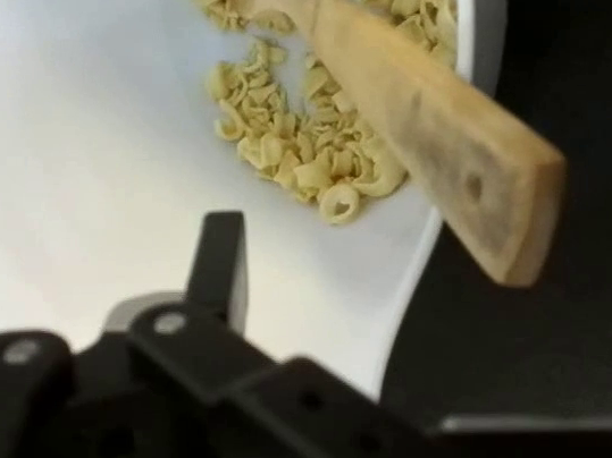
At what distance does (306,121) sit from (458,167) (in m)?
0.243

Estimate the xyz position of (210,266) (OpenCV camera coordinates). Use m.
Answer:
(-0.015, 0.006, 0.135)

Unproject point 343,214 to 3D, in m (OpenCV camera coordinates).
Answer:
(0.016, -0.006, 0.356)

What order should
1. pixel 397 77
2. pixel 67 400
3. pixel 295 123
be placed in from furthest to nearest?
1. pixel 295 123
2. pixel 397 77
3. pixel 67 400

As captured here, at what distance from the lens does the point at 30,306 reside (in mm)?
326

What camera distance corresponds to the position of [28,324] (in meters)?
0.320

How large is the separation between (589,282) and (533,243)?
21.3 cm

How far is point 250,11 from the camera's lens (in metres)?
0.372

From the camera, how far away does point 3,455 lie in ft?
0.303

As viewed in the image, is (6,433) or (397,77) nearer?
(6,433)

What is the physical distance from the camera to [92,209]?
0.368 meters

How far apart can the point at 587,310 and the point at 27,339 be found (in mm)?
279

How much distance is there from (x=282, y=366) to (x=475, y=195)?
6.9cm

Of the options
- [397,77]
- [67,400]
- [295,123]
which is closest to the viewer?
[67,400]

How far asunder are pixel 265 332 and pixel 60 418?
197 millimetres

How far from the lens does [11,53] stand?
14.79 inches

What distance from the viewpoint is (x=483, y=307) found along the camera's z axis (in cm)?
37.3

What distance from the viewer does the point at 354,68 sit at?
22.1cm

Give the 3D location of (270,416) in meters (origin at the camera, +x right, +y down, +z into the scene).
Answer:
(-0.004, 0.020, 0.091)

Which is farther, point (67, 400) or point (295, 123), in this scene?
point (295, 123)

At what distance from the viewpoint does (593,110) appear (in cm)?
32.3

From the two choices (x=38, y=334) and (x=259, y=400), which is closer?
(x=259, y=400)

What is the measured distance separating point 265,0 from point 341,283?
11.7 centimetres
